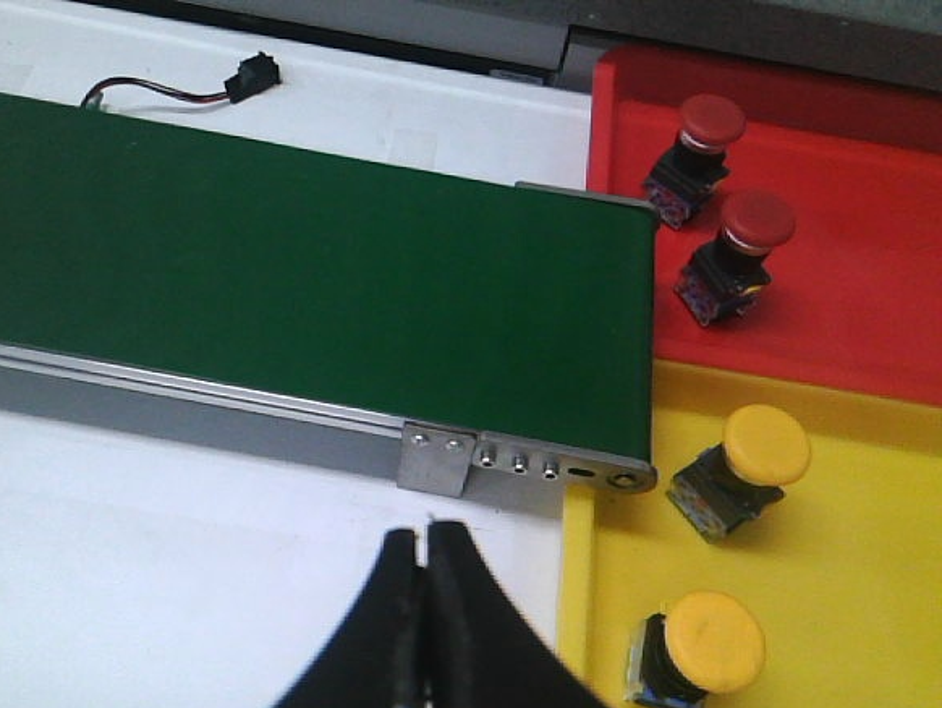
Input: If each half of the frame held a separate inventory, which half's inventory, right or left, would be missing the red tray at (847, 316)?
Output: left
Input: In standard image coordinates, is the x value of the red tray at (847, 316) greater than half the image width?
Output: yes
Input: In a y-up frame laid over the photo, is the y component of the offset vector from the yellow button at (764, 438) toward the red button at (712, 120) negative or positive?
Output: positive
Input: Suppose a fan blew on the yellow button at (764, 438) from the side that faces away from the centre of the picture. Which way would it get pushed, left or right?
Output: left
